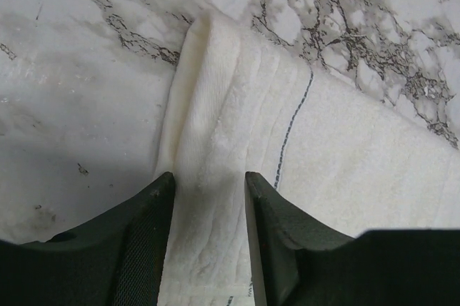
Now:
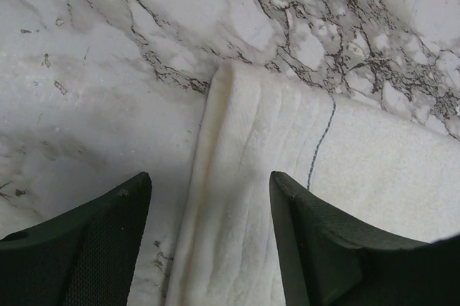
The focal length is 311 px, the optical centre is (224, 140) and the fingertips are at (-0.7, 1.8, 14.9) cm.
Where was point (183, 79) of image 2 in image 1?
[152, 48]
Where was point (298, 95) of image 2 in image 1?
[277, 57]
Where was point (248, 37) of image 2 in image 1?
[222, 5]
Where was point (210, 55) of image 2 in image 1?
[181, 23]
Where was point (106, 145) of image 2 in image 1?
[65, 119]
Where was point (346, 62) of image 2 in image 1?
[323, 37]
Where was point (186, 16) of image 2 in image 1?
out of view
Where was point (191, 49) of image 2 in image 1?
[160, 15]
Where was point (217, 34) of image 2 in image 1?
out of view
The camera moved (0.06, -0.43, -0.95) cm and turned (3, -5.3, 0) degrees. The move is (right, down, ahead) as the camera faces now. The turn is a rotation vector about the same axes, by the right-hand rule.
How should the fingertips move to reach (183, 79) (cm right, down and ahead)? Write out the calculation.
Match in image 1: (152, 48)
Lens distortion: small
Without the rotation = (152, 48) rotated by (-3, 5.3, 0) degrees = (183, 67)
Disparity in y = 67 - 79 = -12 px
Pixels from centre = 67 - 140 = -73 px
Depth = (focal length * move down - pixels from centre * move ahead) / disparity = (311 * (-0.43) - (-73) * (-0.95)) / (-12) = (-133.73 - 69.35) / (-12) = -203.08 / (-12) = 16.9 cm
Right of the camera = (x - centre x) * depth / focal length = (183 - 224) * 16.9 / 311 = -2.2 cm
Down from the camera = (y - centre y) * depth / focal length = (79 - 140) * 16.9 / 311 = -3.3 cm
Offset = (right, down, depth) - fingertips = (-2.2, -3.3, 16.9) - (-0.7, 1.8, 14.9) = (-1.5, -5.1, 2.0) cm
Between the fingers? no
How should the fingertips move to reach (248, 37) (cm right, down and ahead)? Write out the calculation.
Match in image 1: (222, 5)
Lens distortion: small
Without the rotation = (222, 5) rotated by (-3, 5.3, 0) degrees = (251, 23)
Disparity in y = 23 - 37 = -14 px
Pixels from centre = 23 - 140 = -117 px
Depth = (focal length * move down - pixels from centre * move ahead) / disparity = (311 * (-0.43) - (-117) * (-0.95)) / (-14) = (-133.73 - 111.15) / (-14) = -244.88 / (-14) = 17.5 cm
Right of the camera = (x - centre x) * depth / focal length = (248 - 224) * 17.5 / 311 = 1.4 cm
Down from the camera = (y - centre y) * depth / focal length = (37 - 140) * 17.5 / 311 = -5.8 cm
Offset = (right, down, depth) - fingertips = (1.4, -5.8, 17.5) - (-0.7, 1.8, 14.9) = (2.1, -7.6, 2.6) cm
Between the fingers? no
